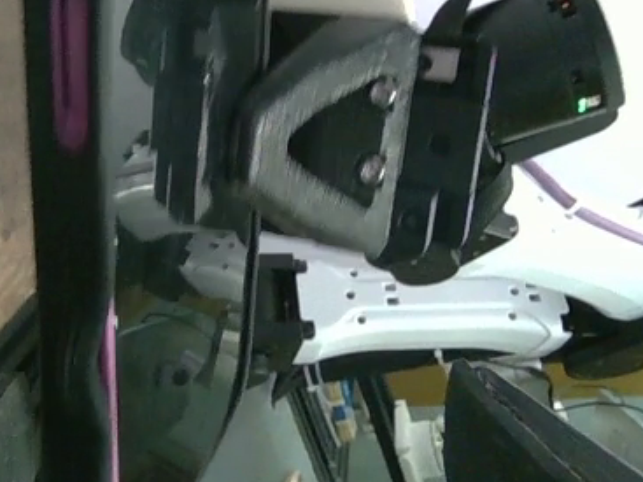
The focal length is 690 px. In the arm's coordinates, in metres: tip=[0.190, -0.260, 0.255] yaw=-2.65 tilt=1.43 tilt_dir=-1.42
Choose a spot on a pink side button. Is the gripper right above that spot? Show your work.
Pink side button: at (67, 60)
Spot straight below the gripper: (127, 431)
Error right in the picture ≈ -0.047 m
Error up in the picture ≈ 0.022 m
Picture right, in the arm's axes = (cos(yaw), sin(yaw)) = (cos(-2.65), sin(-2.65)) = (-0.882, -0.472)
Picture up, in the arm's axes = (-sin(yaw), cos(yaw)) = (0.472, -0.882)
Move = error right × picture right + error up × picture up = -0.047 × (-0.882, -0.472) + 0.022 × (0.472, -0.882) = (0.052, 0.003) m
New position = tip + move = (0.190, -0.260) + (0.052, 0.003) = (0.242, -0.257) m
Distance to move = √(0.052² + 0.003²) = 0.052 m
Lined up (within 0.02 m)? 0.052 ≥ 0.02, so no
